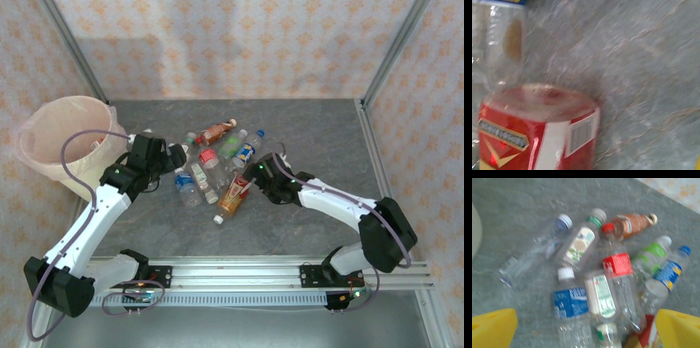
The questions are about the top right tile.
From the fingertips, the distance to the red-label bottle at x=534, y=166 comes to 0.04m.
